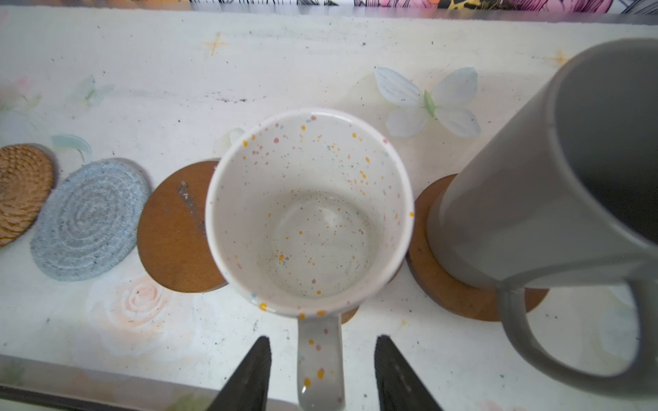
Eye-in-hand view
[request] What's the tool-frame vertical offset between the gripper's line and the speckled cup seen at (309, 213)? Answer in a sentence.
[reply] Moving 0.2 inches up aligns it.
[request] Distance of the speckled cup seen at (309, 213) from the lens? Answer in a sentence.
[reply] It's roughly 7.4 inches from the lens.
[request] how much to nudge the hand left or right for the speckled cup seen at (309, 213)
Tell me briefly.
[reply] Close to 0.3 inches to the left.
